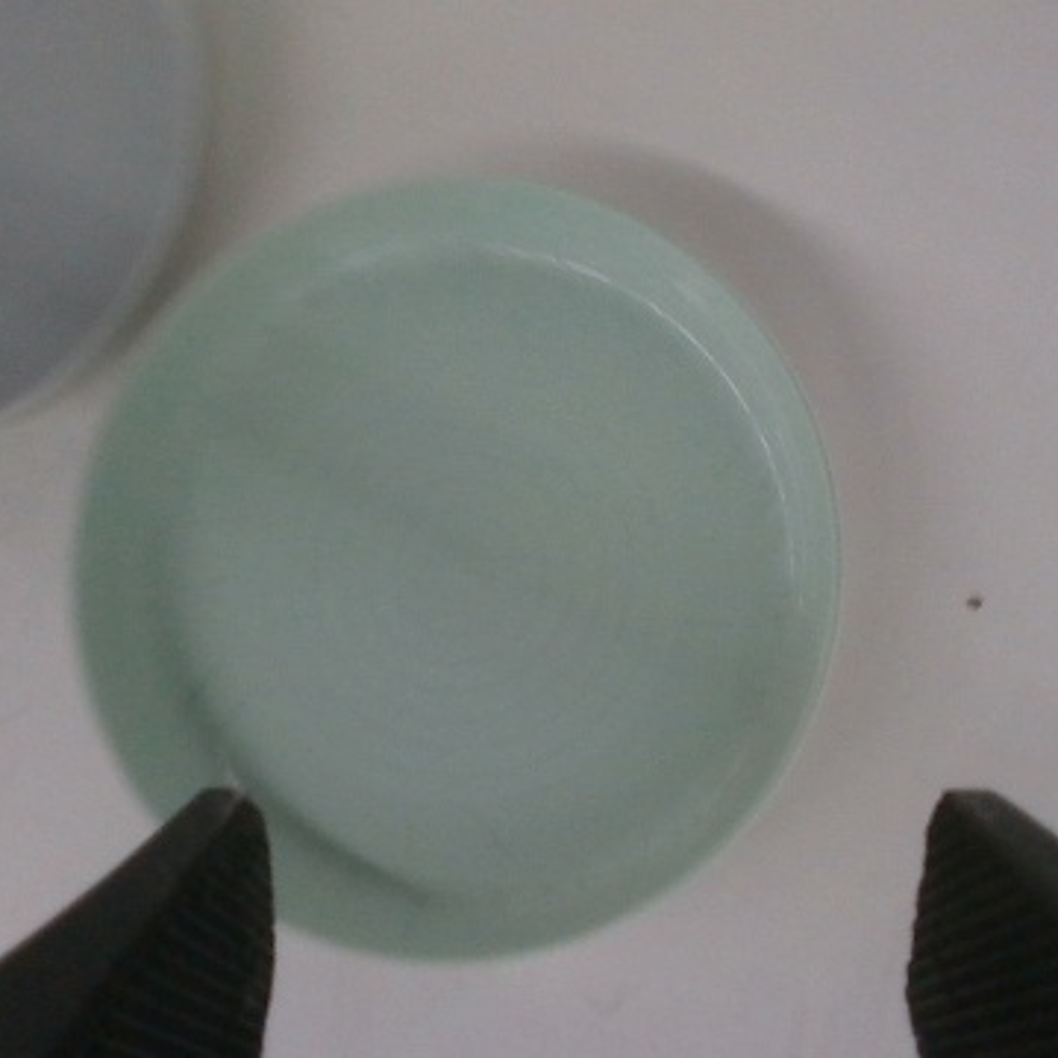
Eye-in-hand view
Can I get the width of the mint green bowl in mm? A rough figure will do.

181

